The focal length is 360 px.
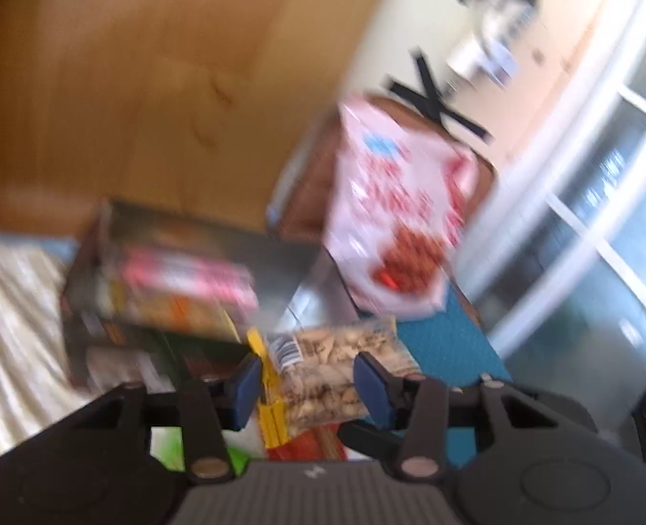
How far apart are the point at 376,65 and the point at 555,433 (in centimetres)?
40.6

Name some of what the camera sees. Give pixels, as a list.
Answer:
- peanut packet [330,375]

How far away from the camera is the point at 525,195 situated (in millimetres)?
592

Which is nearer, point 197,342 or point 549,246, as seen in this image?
point 197,342

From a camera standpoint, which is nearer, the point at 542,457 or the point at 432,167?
the point at 542,457

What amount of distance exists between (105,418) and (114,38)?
30.3 cm

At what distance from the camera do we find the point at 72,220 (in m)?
0.31

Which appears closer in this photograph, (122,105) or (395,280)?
(122,105)

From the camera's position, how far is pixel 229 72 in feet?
0.95

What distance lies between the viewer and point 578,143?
1.655ft

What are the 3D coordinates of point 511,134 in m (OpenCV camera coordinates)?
(0.335, -0.230, 0.537)

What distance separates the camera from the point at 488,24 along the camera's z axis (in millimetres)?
324

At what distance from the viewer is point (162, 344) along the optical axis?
181 mm

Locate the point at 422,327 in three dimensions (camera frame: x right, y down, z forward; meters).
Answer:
(0.128, 0.083, 0.440)

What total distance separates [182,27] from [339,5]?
14.8cm

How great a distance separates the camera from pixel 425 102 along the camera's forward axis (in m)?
0.42

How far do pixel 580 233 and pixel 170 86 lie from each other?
617 mm

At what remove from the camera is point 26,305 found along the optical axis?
0.689 ft
